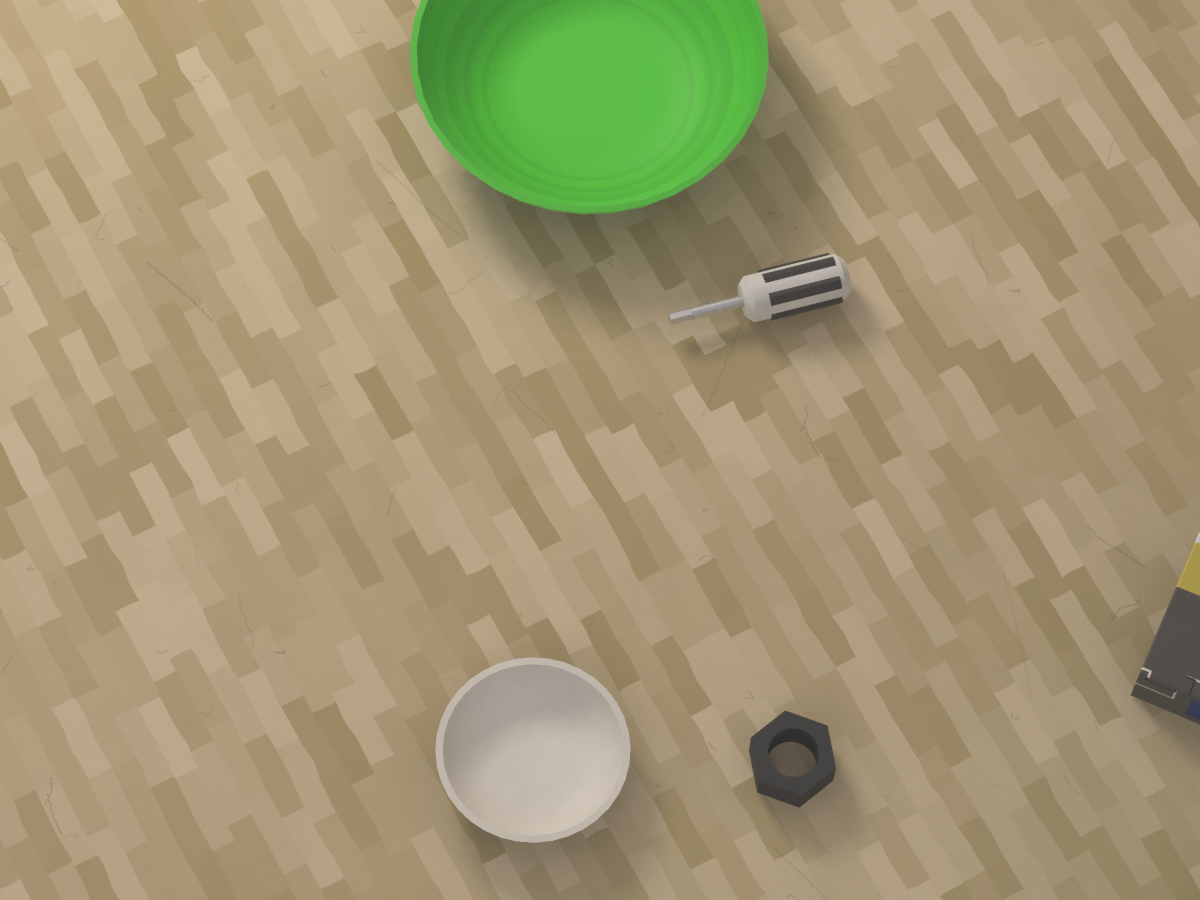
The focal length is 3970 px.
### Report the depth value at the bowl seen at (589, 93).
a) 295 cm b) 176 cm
b) 176 cm

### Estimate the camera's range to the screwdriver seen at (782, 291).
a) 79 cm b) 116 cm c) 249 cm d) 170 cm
d) 170 cm

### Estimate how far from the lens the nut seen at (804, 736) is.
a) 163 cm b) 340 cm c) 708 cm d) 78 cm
a) 163 cm

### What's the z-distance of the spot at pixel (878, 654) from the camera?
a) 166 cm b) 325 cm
a) 166 cm

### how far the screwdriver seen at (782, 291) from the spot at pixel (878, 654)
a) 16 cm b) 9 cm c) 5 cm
a) 16 cm

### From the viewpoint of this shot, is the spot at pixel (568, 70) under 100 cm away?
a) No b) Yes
a) No

